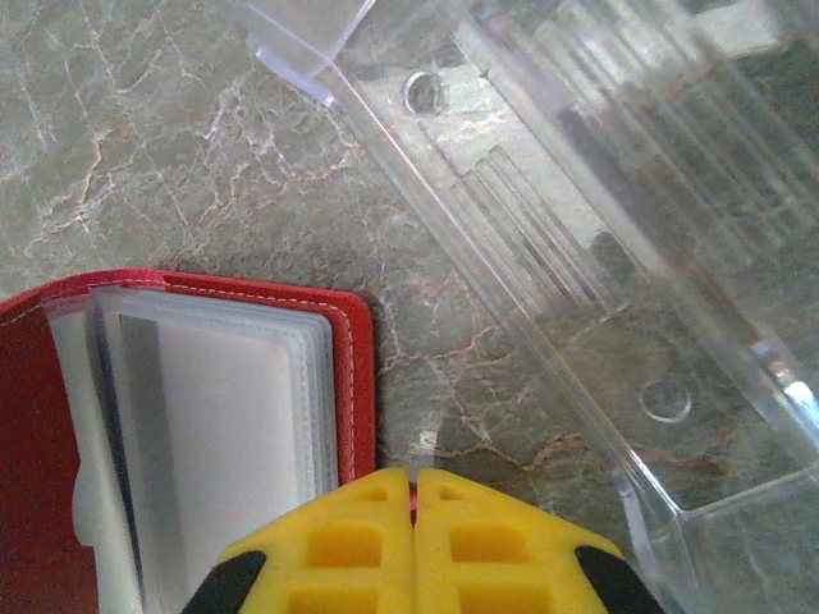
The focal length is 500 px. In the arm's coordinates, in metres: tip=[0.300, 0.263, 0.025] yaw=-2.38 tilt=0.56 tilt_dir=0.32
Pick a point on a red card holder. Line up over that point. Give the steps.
Red card holder: pixel (49, 576)
Where the gripper would land: (434, 472)
Error right in the picture ≈ -0.074 m
Error up in the picture ≈ -0.027 m
Picture right, in the arm's axes = (cos(yaw), sin(yaw)) = (cos(-2.38), sin(-2.38)) = (-0.724, -0.690)
Picture up, in the arm's axes = (-sin(yaw), cos(yaw)) = (0.690, -0.724)
Move = error right × picture right + error up × picture up = -0.074 × (-0.724, -0.690) + (-0.027) × (0.690, -0.724) = (0.035, 0.071) m
Goal = tip + move = (0.300, 0.263) + (0.035, 0.071) = (0.335, 0.334) m
Length of the move = √(0.035² + 0.071²) = 0.079 m
Lined up already (within 0.02 m)? 0.079 ≥ 0.02, so no
